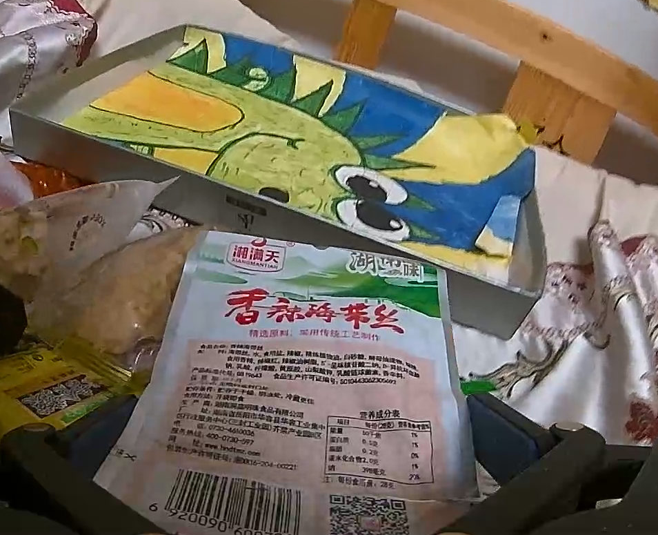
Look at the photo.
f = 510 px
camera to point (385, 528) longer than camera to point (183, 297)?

No.

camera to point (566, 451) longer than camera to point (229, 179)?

No.

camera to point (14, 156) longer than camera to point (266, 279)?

Yes.

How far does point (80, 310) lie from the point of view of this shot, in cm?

18.5 centimeters.

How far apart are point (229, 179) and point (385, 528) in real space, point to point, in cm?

26.8 centimeters.

